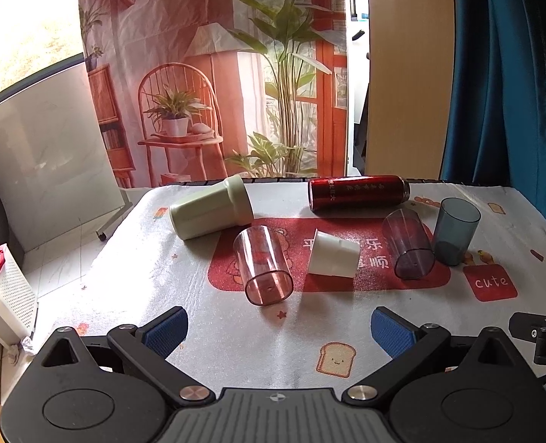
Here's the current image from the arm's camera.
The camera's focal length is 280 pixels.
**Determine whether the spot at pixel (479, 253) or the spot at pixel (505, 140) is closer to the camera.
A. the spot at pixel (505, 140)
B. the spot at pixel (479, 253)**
B.

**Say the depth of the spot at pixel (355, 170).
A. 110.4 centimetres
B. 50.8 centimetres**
A.

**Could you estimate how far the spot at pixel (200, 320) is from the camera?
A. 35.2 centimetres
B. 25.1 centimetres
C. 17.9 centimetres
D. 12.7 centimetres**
A.

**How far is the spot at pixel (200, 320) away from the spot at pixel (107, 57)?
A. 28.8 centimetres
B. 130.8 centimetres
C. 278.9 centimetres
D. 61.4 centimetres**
B.

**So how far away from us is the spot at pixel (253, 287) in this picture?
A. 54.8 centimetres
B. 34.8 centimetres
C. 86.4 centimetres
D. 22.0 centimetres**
B.

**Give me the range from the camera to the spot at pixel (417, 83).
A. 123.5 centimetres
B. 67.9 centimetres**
B.

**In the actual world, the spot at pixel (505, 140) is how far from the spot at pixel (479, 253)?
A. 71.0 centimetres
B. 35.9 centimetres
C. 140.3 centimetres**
B.

